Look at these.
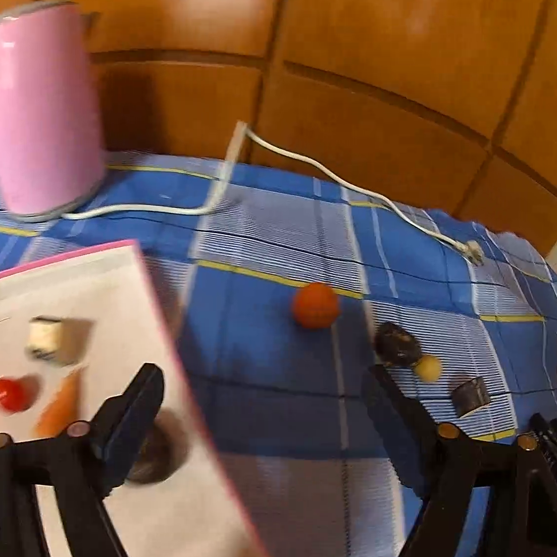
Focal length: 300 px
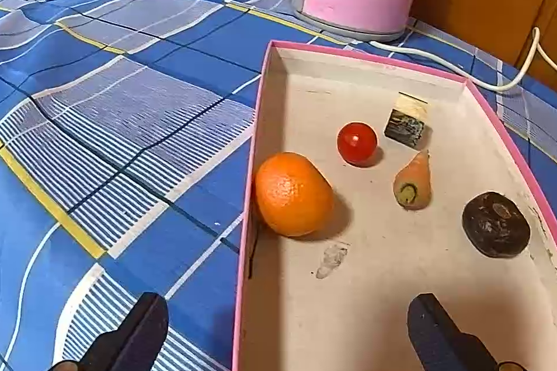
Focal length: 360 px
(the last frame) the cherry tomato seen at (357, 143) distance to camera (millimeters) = 212
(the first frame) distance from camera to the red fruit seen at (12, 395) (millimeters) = 137
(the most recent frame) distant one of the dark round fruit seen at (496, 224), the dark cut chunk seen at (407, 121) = dark cut chunk
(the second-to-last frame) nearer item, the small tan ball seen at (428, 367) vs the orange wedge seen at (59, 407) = orange wedge
